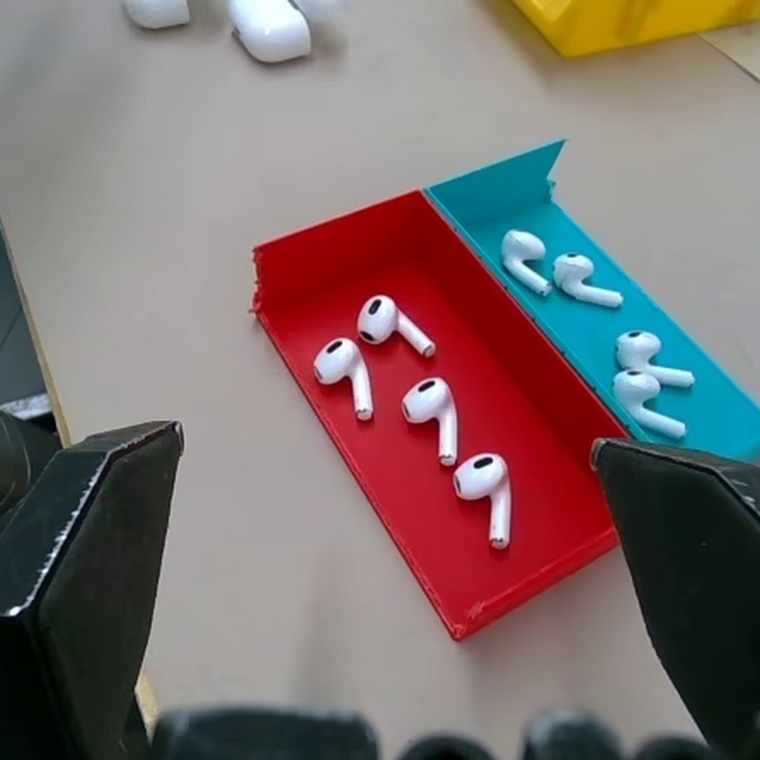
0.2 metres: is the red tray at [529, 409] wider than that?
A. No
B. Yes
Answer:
A
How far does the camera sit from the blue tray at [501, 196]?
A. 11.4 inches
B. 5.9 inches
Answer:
A
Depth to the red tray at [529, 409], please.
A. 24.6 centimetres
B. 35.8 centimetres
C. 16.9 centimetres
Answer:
A
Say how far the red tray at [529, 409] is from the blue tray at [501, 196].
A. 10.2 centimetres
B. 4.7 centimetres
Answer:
A
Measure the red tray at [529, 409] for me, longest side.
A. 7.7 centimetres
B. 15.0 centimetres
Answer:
B
